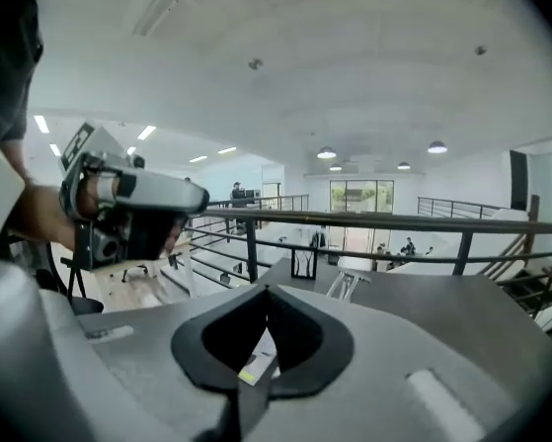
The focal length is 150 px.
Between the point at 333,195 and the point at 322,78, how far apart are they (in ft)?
15.193

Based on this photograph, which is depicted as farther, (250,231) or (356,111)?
(356,111)

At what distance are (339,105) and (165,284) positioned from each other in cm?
503.7

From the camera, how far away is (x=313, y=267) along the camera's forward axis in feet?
2.016

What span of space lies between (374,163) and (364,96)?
3.232 m

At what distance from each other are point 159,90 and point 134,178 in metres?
2.566

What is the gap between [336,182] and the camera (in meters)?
6.056

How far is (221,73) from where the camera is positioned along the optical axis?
1.841 m

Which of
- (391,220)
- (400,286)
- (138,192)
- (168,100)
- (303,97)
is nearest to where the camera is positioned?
(138,192)

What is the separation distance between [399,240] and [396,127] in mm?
3938

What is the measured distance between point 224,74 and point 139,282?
370.0cm

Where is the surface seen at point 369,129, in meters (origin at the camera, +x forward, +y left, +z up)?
(3.783, -3.021, 2.854)

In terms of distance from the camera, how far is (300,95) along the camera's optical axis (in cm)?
271.8

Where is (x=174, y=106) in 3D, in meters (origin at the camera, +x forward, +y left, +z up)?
(1.526, 1.478, 1.649)

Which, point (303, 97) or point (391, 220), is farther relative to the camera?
point (303, 97)

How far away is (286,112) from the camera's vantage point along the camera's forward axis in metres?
3.299

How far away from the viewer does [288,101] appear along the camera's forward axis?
2.910 m

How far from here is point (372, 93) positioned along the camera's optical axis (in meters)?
2.376

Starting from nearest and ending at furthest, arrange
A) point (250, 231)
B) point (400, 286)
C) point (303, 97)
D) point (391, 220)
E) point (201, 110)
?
point (400, 286), point (391, 220), point (250, 231), point (201, 110), point (303, 97)

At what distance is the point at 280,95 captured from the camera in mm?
2720

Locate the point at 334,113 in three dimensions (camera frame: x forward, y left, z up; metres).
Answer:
(3.287, -1.606, 2.867)

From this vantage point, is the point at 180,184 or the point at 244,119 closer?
the point at 180,184

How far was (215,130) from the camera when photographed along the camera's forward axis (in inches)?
88.74
